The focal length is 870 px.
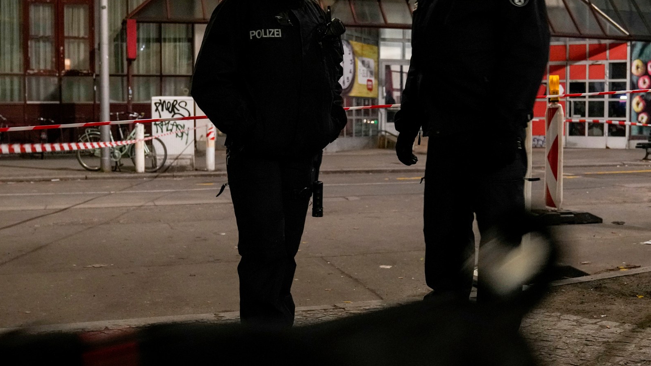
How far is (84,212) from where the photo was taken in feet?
32.9

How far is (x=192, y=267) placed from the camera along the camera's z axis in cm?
664

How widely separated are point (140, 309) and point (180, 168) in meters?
11.2

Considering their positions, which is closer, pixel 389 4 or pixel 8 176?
pixel 8 176

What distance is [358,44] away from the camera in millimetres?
24716

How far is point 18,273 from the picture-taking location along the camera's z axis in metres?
6.40

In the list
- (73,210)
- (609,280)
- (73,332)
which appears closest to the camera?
(73,332)

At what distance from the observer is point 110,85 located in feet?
74.0

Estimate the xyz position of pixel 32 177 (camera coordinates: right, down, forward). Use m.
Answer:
(-4.96, -0.09, 14.84)

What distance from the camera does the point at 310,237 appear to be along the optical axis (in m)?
8.08

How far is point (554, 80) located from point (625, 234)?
1318 cm

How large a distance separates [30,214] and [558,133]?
18.9 ft

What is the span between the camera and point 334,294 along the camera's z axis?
5.68m

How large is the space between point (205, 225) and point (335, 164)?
955 centimetres

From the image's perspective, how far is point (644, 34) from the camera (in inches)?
1046

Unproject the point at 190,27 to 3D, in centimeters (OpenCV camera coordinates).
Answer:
(-343, -396, 2246)

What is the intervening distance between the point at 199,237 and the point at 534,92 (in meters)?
5.30

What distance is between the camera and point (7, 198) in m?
11.7

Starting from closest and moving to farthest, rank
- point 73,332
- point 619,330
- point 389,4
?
point 73,332, point 619,330, point 389,4

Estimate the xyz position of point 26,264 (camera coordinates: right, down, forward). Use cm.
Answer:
(-231, 63, 676)

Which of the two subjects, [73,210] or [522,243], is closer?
[522,243]

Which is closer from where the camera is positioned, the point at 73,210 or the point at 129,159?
the point at 73,210

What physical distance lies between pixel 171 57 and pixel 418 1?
19.9 metres
